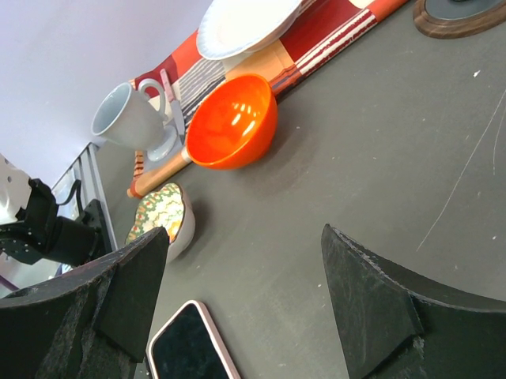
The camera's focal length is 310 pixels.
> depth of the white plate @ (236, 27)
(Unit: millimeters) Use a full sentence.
The camera sees the white plate @ (236, 27) at a depth of 471 millimeters.
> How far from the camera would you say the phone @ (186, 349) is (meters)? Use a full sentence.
Along the camera's viewing axis, the phone @ (186, 349) is 0.282 meters out.
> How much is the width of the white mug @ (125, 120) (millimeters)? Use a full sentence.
Width-wise, the white mug @ (125, 120) comes in at 109 millimeters.
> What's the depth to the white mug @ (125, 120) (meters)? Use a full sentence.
The white mug @ (125, 120) sits 0.402 meters from the camera.
